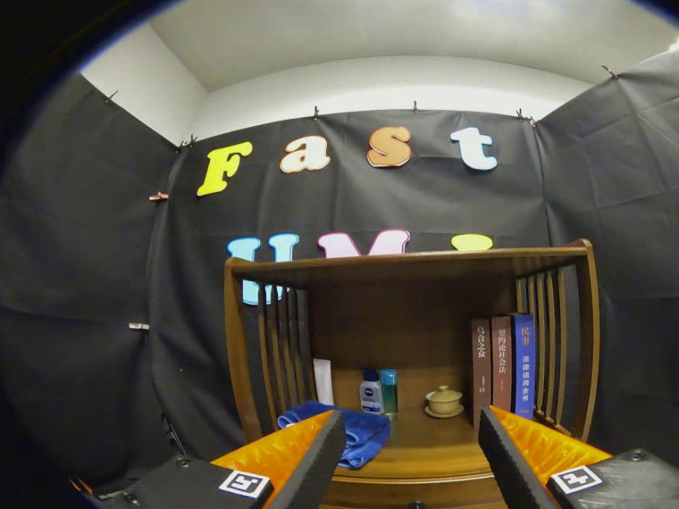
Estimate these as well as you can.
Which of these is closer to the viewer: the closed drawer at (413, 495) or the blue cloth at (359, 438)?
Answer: The closed drawer.
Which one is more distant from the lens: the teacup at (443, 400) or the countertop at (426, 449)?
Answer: The teacup.
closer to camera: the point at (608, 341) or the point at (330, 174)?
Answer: The point at (608, 341).
